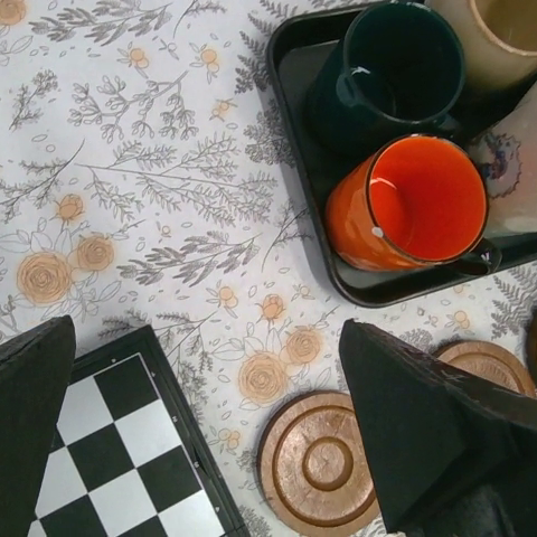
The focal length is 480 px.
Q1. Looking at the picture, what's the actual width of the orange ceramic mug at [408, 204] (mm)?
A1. 106

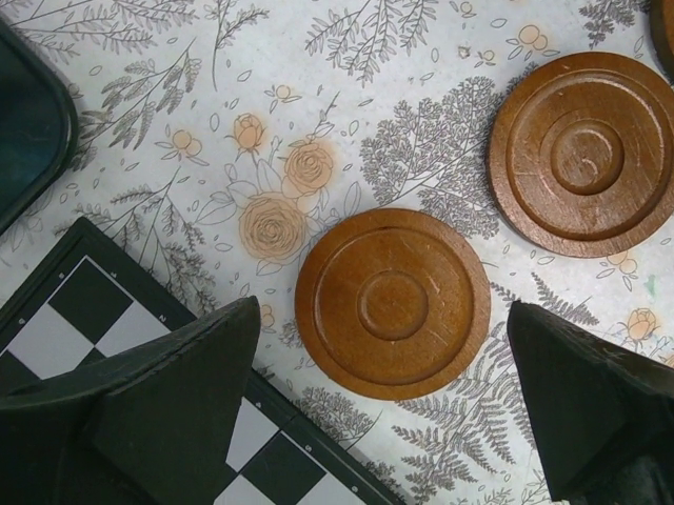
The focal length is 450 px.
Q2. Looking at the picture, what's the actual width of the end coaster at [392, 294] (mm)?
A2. 108

